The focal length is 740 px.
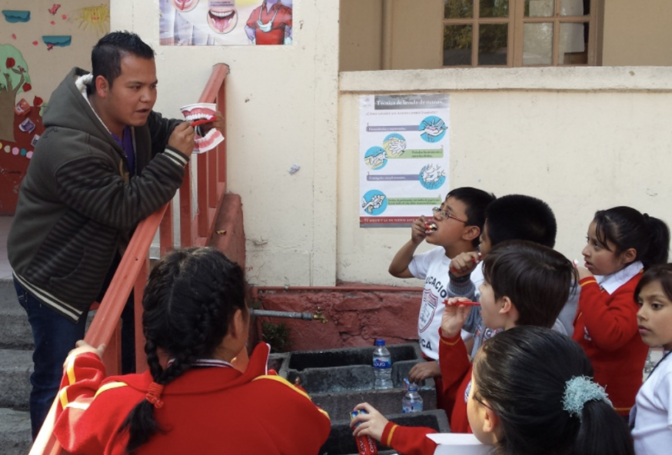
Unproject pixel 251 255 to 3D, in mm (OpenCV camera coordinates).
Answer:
(-491, 163, 4324)

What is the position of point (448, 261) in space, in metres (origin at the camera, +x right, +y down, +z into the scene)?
(0.49, 0.15, 3.21)

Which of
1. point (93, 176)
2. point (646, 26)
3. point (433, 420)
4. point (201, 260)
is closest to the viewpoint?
point (201, 260)

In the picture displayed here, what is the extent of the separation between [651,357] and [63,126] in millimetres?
3111

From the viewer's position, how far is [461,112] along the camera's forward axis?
4176 millimetres

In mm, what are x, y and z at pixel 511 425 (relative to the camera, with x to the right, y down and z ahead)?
(367, 413, 1556)

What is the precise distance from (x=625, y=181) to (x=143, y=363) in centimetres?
280

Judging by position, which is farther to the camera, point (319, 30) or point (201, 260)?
point (319, 30)

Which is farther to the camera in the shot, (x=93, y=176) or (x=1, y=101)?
(x=1, y=101)

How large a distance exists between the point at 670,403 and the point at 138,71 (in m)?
2.13

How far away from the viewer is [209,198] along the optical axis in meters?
3.93

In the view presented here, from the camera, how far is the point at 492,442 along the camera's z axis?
1.65 m

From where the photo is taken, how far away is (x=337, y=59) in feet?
13.6

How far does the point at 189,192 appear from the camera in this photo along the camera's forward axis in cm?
334

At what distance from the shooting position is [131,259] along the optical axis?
8.29ft

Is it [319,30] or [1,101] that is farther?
[1,101]

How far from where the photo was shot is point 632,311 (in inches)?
103

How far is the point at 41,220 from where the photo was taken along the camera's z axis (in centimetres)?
271

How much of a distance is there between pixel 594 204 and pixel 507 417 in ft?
9.42

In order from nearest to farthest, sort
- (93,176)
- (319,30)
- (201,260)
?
(201,260) < (93,176) < (319,30)

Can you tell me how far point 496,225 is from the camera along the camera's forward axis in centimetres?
278

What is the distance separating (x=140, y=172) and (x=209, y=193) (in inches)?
35.7

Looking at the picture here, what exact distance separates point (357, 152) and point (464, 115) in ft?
2.09
